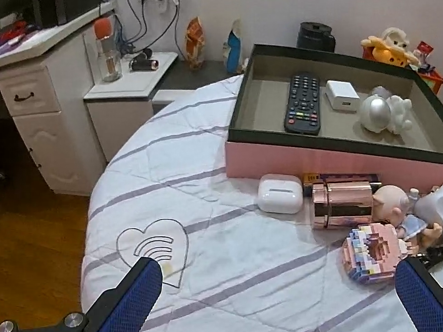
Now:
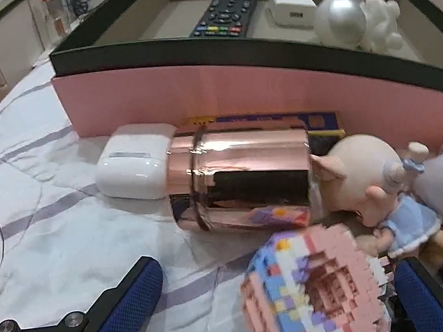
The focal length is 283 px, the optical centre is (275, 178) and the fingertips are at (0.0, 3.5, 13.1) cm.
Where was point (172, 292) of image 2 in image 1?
[306, 256]
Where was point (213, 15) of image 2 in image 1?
[296, 102]
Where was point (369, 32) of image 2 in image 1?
[392, 119]
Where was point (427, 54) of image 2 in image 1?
[428, 130]
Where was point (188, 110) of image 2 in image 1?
[305, 169]
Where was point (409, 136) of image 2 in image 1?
[412, 185]
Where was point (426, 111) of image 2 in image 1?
[422, 173]
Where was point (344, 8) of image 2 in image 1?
[378, 105]
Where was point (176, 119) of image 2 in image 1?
[298, 173]
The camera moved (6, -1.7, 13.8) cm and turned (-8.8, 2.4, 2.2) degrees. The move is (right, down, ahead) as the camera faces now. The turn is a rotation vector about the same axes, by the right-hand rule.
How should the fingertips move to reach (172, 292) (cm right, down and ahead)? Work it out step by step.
Same point in image 1: (306, 256)
Lens distortion: too large to triangulate
Depth: about 10.2 cm
Right of the camera: about -4.1 cm
Down from the camera: about 4.6 cm
From the fingertips = (right, down, depth) - fingertips = (-4.1, 4.6, 10.2) - (0.0, 3.5, 13.1) = (-4.1, 1.1, -2.9) cm
If I closed now, would that point be between the fingertips? maybe
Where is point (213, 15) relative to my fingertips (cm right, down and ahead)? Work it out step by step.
Same point in image 1: (296, 102)
Lens distortion: too large to triangulate
Depth: about 20.7 cm
Right of the camera: about -5.2 cm
Down from the camera: about -13.8 cm
From the fingertips = (right, down, depth) - fingertips = (-5.2, -13.8, 20.7) - (0.0, 3.5, 13.1) = (-5.2, -17.3, 7.6) cm
If I closed now, would that point be between the fingertips? no
